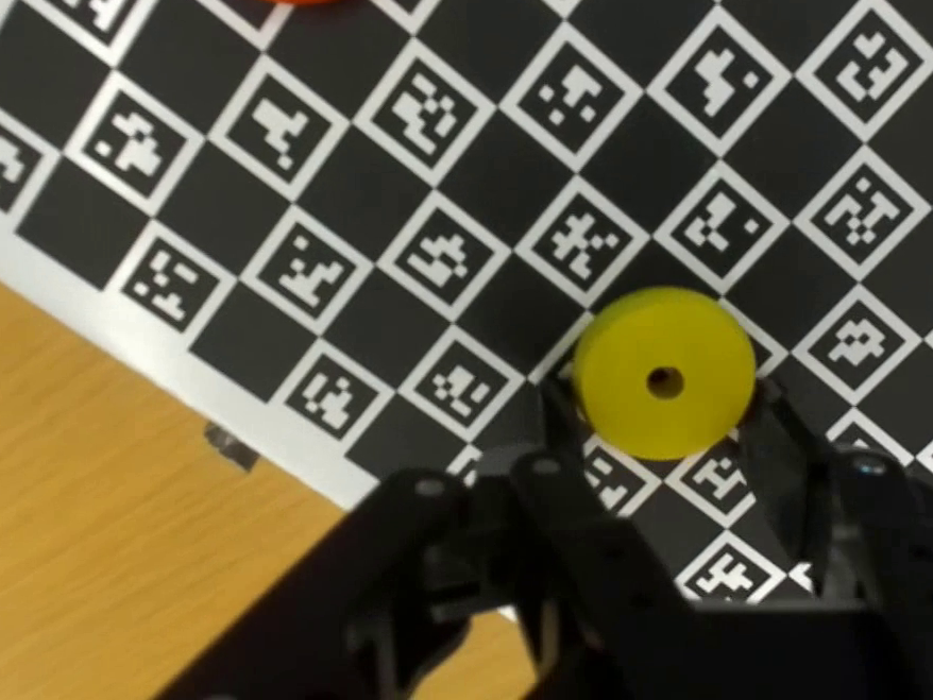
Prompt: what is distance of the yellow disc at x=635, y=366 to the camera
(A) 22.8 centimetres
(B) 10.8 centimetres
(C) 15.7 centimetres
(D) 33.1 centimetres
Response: C

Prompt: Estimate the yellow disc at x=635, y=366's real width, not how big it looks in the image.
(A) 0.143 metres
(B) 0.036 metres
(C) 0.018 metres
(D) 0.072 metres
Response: B

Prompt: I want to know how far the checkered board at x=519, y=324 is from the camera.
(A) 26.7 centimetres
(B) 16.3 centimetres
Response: B

